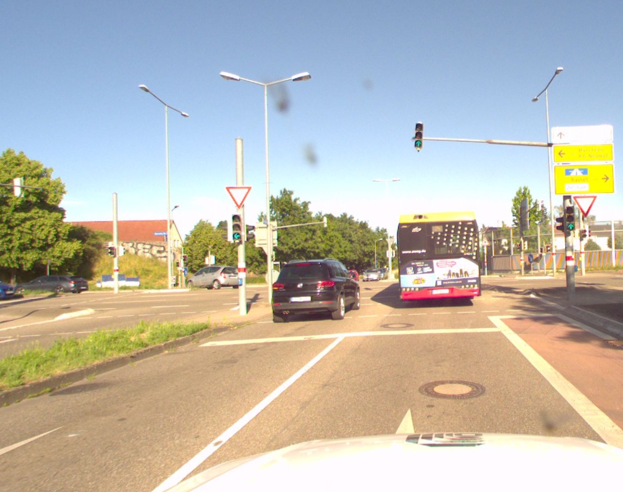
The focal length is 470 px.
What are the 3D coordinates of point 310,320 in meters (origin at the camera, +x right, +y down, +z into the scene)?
(0.11, 2.01, 13.26)

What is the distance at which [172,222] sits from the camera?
289 ft

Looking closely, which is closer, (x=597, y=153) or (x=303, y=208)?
(x=597, y=153)

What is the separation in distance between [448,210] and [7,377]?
10480mm

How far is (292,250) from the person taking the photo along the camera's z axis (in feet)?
233

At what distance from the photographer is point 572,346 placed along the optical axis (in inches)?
274

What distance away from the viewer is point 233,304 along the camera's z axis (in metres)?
20.8

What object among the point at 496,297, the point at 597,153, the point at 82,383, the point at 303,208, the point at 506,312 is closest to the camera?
the point at 82,383

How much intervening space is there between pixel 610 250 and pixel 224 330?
44.6 meters

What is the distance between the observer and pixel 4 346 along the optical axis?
13.1 metres

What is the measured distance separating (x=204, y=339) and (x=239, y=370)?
401 cm

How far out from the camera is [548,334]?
8.31 metres

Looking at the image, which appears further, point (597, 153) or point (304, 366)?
point (597, 153)

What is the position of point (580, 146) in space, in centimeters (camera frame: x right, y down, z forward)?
(876, -328, 1381)

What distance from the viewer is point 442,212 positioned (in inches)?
540

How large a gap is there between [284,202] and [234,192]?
56.2 m

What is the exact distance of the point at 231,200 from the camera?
1610 cm

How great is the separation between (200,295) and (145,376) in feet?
67.8

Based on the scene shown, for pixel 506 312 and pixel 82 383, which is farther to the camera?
pixel 506 312

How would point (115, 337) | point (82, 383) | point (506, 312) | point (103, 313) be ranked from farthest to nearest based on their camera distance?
point (103, 313), point (506, 312), point (115, 337), point (82, 383)

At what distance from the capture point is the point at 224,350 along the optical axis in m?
9.42

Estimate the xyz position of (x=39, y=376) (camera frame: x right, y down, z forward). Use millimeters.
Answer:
(-3497, 1751, 7580)

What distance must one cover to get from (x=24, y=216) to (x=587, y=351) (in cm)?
5149
